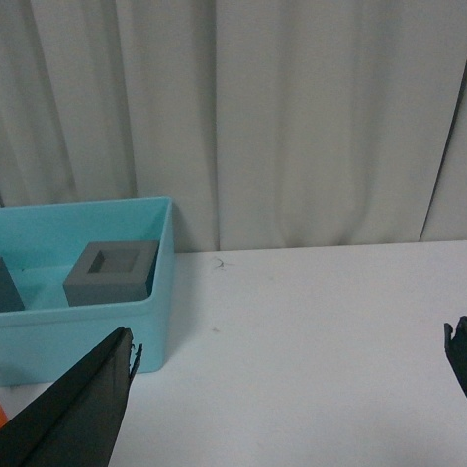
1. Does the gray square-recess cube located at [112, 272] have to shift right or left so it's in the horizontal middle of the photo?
Right
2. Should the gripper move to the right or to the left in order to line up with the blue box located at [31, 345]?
Left
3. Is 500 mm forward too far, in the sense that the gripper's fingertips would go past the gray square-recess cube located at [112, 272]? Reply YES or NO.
YES
